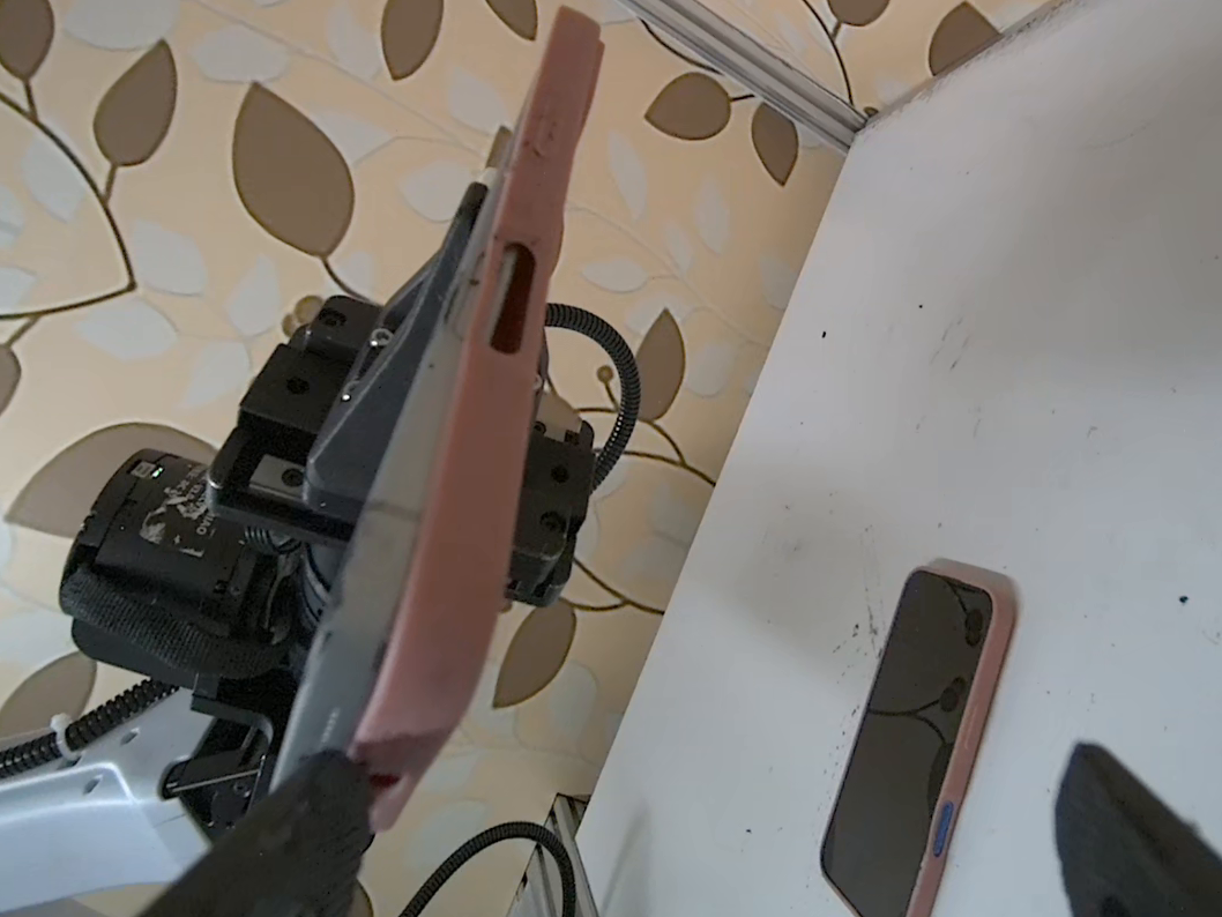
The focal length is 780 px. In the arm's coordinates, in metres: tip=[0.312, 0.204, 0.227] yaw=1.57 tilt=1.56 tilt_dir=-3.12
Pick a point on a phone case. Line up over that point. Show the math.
Phone case: at (960, 572)
Going straight down, the gripper lands at: (698, 791)
Error right in the image ≈ -0.090 m, ignoring height (the point only appears right of the landing spot because of the viewpoint)
Error up in the image ≈ 0.238 m
Image right, in the arm's axes = (cos(yaw), sin(yaw)) = (cos(1.57), sin(1.57)) = (0.001, 1.000)
Image up, in the arm's axes = (-sin(yaw), cos(yaw)) = (-1.000, 0.001)
Move = error right · image right + error up · image up = -0.090 · (0.001, 1.000) + 0.238 · (-1.000, 0.001) = (-0.238, -0.090) m
New position = tip + move = (0.312, 0.204) + (-0.238, -0.090) = (0.074, 0.114) m
Length of the move = √((-0.238)² + (-0.090)²) = 0.254 m
Already lined up (within 0.02 m)? 0.254 ≥ 0.02, so no
